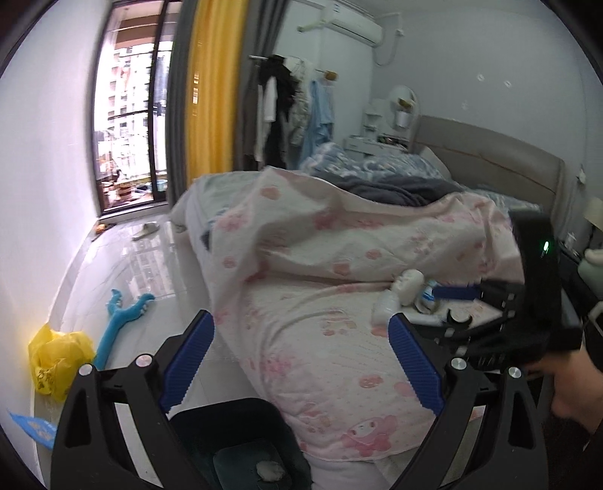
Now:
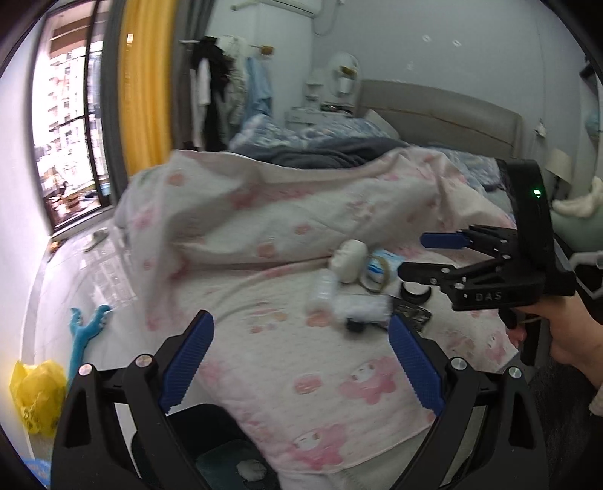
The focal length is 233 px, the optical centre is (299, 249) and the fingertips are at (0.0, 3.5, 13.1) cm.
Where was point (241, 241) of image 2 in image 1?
[321, 257]
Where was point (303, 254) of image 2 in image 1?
[371, 276]
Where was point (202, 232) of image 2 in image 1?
[287, 243]
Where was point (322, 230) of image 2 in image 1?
[389, 258]
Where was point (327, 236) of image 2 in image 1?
[392, 264]
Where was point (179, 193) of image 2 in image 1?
[272, 206]
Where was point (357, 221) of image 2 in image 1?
[418, 254]
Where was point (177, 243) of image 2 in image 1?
[263, 249]
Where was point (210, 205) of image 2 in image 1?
[298, 221]
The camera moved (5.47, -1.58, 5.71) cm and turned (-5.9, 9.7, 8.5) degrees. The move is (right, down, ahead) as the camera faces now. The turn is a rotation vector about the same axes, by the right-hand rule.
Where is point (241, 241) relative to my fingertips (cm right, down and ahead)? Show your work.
Match in image 1: (321, 257)
Lens distortion: small
Without the rotation = (321, 257) rotated by (5.9, -9.7, -8.5) degrees = (281, 233)
Disparity in x = 281 - 241 = 40 px
Pixels from centre = 281 - 299 = -18 px
Depth = (focal length * move right - pixels from centre * move ahead) / disparity = (233 * 5.47 - (-18) * 5.71) / 40 = (1274.51 - (-102.78)) / 40 = 1377.29 / 40 = 34.4 cm
Right of the camera: about -8.8 cm
Down from the camera: about -1.3 cm
From the fingertips = (right, down, depth) - fingertips = (-8.8, -1.3, 34.4) - (0.0, 3.5, 13.1) = (-8.8, -4.8, 21.3) cm
Between the fingers? no
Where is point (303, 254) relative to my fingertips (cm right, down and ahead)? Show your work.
Match in image 1: (371, 276)
Lens distortion: too large to triangulate
Estimated depth: about 35.6 cm
Right of the camera = (x - centre x) * depth / focal length = (303 - 299) * 35.6 / 233 = 0.6 cm
Down from the camera = (y - centre y) * depth / focal length = (254 - 249) * 35.6 / 233 = 0.8 cm
From the fingertips = (right, down, depth) - fingertips = (0.6, 0.8, 35.6) - (0.0, 3.5, 13.1) = (0.6, -2.7, 22.5) cm
Between the fingers? no
